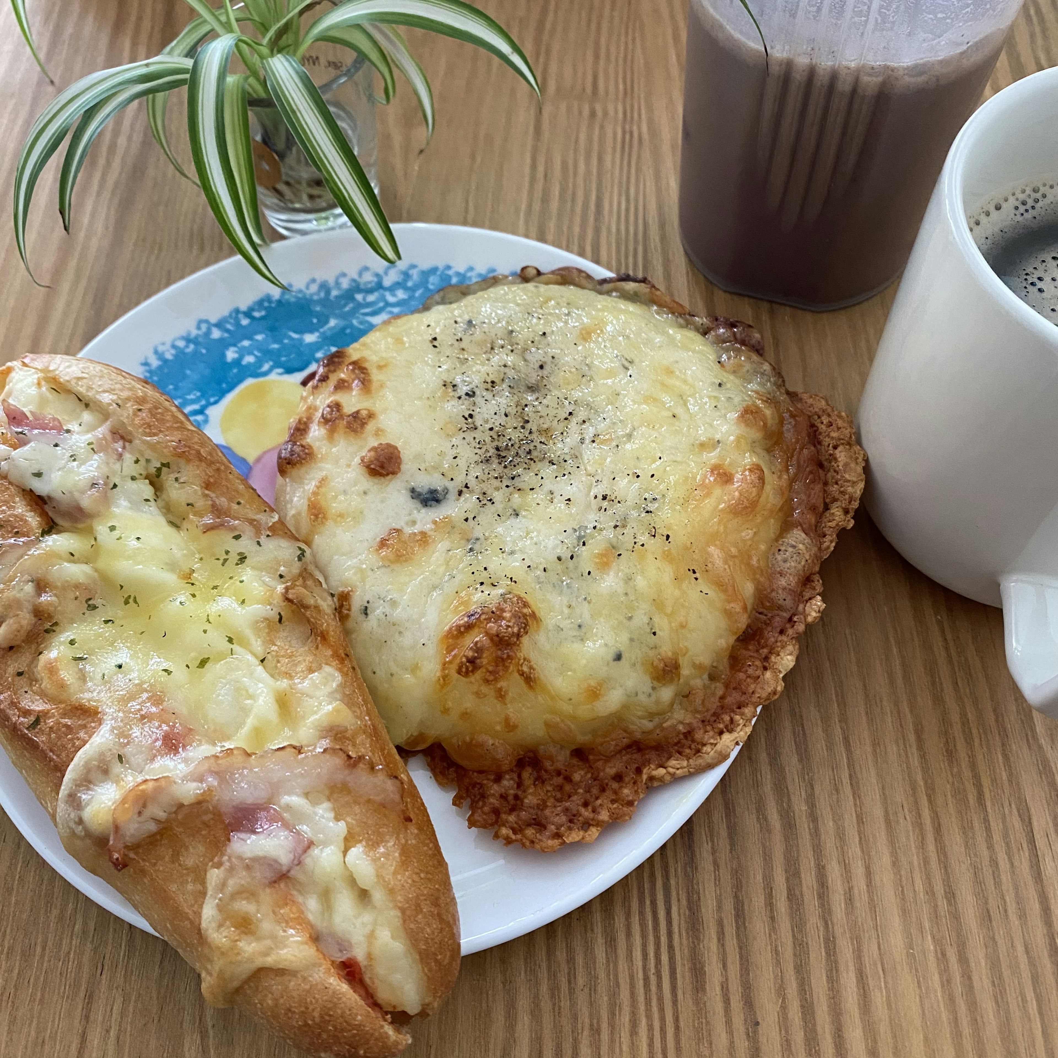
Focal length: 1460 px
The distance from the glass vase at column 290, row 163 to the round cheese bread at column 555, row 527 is 0.15 meters.
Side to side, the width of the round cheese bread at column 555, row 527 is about 0.13 meters.
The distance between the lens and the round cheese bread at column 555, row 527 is 0.35 meters.
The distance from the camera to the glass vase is 0.43 meters.
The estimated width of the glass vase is 0.04 meters.
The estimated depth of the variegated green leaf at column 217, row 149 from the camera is 0.38 meters.
